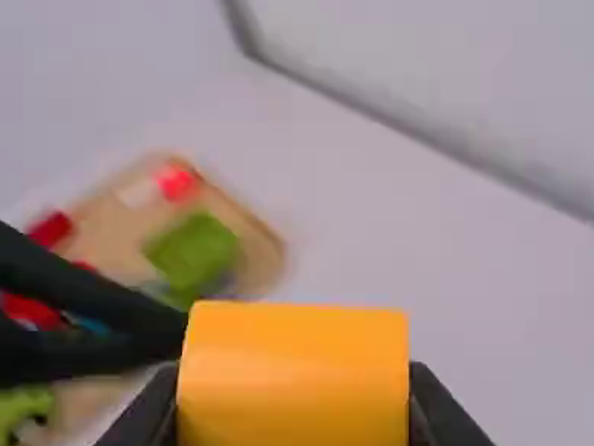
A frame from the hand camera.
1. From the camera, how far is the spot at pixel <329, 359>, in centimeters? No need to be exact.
I'd say 8 cm.
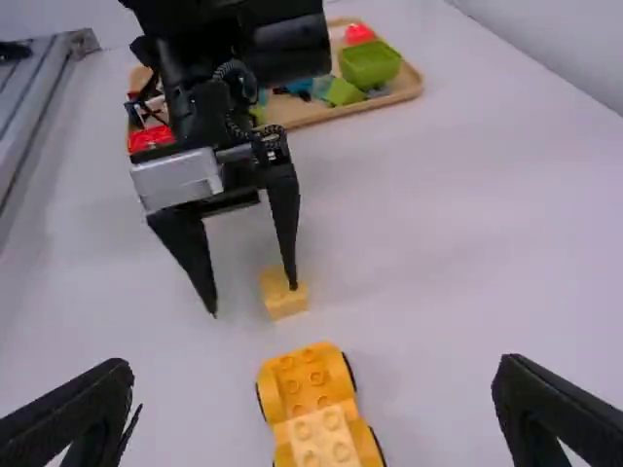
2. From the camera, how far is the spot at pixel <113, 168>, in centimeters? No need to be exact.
I'd say 45 cm.
